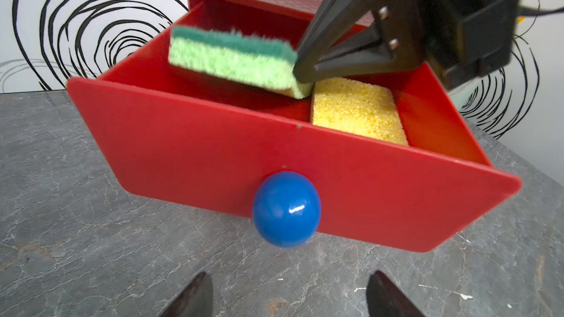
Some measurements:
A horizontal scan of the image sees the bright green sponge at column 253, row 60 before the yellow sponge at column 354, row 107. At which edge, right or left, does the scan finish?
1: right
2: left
1
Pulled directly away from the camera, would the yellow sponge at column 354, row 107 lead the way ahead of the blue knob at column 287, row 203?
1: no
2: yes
2
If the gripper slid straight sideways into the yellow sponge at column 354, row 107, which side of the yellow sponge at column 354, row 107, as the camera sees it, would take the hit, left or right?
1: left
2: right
1
